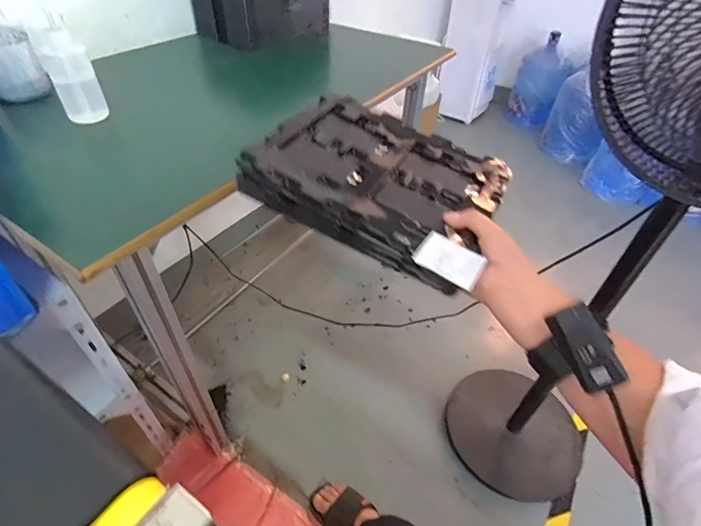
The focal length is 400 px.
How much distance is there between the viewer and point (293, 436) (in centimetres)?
104.8

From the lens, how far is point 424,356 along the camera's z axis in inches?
52.78

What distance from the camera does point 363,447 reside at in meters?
1.032

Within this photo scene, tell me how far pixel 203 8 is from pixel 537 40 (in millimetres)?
1754

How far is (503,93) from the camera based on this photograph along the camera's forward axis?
7.500ft

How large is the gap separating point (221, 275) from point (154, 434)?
0.642m

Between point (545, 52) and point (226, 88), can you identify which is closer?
point (226, 88)

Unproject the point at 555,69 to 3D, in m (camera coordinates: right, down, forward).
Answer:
(1.047, -0.991, 2.049)

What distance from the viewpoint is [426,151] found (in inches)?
20.66

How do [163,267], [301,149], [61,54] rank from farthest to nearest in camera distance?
[163,267] → [61,54] → [301,149]

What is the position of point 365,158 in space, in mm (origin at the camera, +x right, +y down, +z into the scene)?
(19, -131, 503)

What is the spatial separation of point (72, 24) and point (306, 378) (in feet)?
3.322

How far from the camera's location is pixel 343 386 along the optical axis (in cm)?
114.3

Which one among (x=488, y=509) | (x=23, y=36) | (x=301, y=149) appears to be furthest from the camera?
(x=488, y=509)

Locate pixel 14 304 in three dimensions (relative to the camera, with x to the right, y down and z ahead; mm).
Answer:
(-421, 52, 497)

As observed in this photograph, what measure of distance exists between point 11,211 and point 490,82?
7.567 ft

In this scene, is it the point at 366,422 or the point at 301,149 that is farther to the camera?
the point at 366,422

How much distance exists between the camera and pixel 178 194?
3.297 feet

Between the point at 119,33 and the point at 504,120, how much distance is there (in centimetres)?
207.3

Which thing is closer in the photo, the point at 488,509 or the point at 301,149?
the point at 301,149

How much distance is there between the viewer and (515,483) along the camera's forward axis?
962mm

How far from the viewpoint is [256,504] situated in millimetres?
916

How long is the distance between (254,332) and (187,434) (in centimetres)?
37.9
